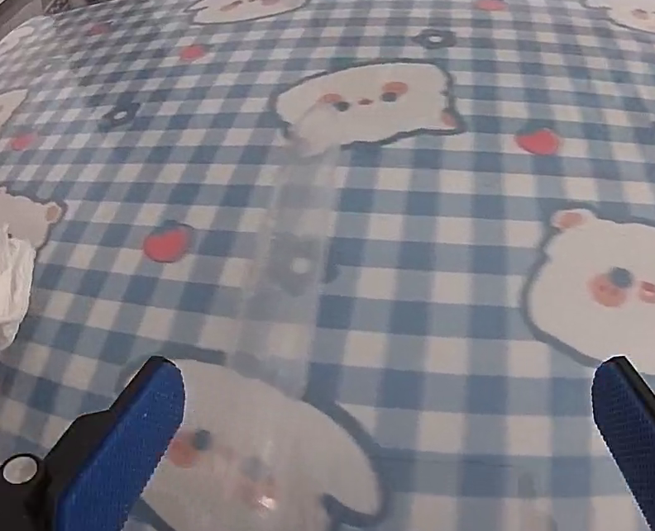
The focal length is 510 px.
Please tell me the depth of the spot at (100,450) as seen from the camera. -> 79 mm
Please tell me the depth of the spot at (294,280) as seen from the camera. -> 212 mm
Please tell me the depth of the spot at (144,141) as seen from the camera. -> 289 mm
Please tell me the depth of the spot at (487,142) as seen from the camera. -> 242 mm
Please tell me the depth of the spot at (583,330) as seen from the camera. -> 174 mm
